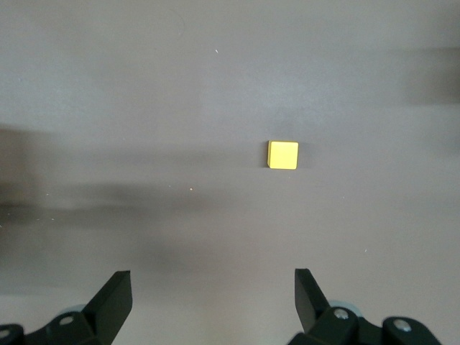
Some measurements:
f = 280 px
Check whether the width of the yellow block at (283, 152) is under 8.4 centimetres. (Y/N) Y
